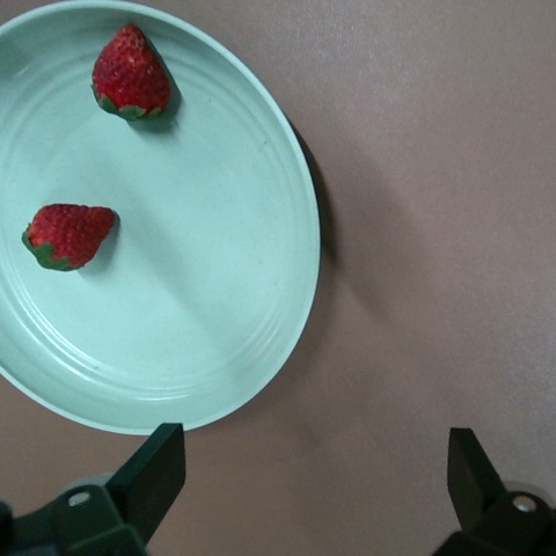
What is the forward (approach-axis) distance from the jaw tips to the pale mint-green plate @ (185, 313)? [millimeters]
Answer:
71
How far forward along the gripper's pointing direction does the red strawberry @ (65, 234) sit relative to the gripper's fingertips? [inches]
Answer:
1.9
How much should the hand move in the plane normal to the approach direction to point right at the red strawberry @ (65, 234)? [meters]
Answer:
left: 0.119 / up: 0.081
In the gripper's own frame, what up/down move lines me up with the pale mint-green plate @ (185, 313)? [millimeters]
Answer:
up: 40
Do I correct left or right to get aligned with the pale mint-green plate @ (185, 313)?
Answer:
left
